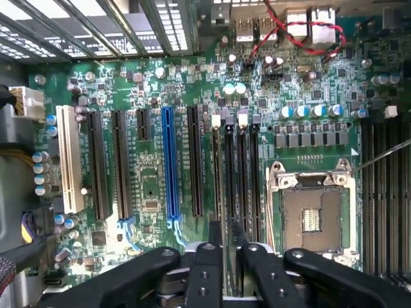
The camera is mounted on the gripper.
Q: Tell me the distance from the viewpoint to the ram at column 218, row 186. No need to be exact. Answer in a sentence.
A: From the lens, the ram at column 218, row 186 is about 0.21 m away.
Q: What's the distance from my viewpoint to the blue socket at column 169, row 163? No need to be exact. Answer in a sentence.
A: Seen from the camera, the blue socket at column 169, row 163 lies at a depth of 0.20 m.
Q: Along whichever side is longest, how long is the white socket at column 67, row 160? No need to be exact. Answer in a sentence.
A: At full length, the white socket at column 67, row 160 measures close to 0.08 m.
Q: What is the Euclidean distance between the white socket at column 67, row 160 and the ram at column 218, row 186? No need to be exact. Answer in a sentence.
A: The distance from the white socket at column 67, row 160 to the ram at column 218, row 186 is 0.12 m.
